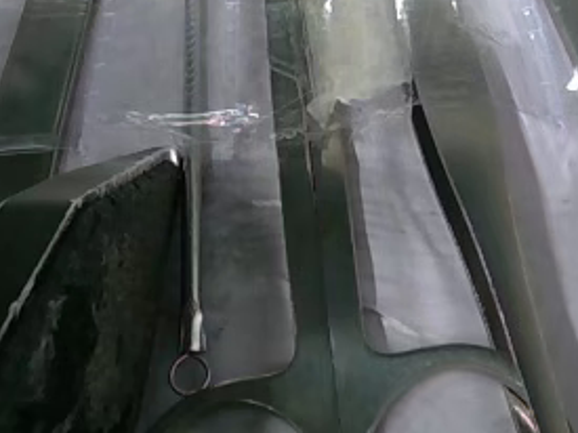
Input: Along the viewing direction, how far away is the flat forceps at (455, 80)?
Output: The flat forceps at (455, 80) sits about 10.9 cm away.
Input: Along the viewing direction, how far away is the slim probe at (194, 91)?
Output: The slim probe at (194, 91) sits about 11.5 cm away.
Input: Along the viewing direction, how far away is point (106, 5)?
Output: Point (106, 5) sits about 12.7 cm away.
Input: Along the viewing direction, how far away is the instruments at (429, 175)?
Output: The instruments at (429, 175) sits about 10.4 cm away.
Input: Along the viewing direction, how far away is point (278, 7)?
Output: Point (278, 7) sits about 12.1 cm away.
Input: Along the viewing direction, how far away is point (438, 316)?
Output: Point (438, 316) sits about 9.5 cm away.
Input: Who's farther from the camera here, point (404, 85) or point (499, 404)?
Output: Point (404, 85).
Input: How far off is point (9, 396) from whoever took this picture?
Output: Looks like 6.3 cm.
